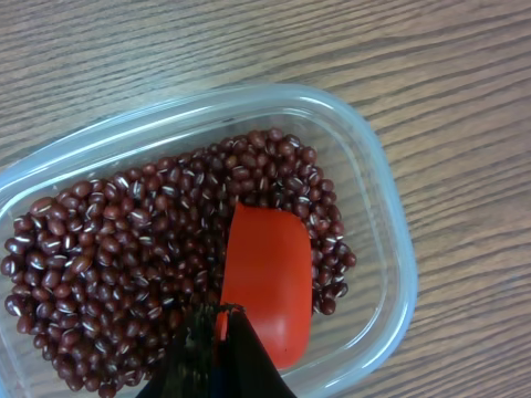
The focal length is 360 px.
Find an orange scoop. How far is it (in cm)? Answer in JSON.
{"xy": [267, 271], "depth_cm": 12.0}
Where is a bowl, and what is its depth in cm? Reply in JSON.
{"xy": [299, 106], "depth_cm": 12.6}
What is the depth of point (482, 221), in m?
0.215
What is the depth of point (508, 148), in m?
0.214
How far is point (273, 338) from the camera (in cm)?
11.7
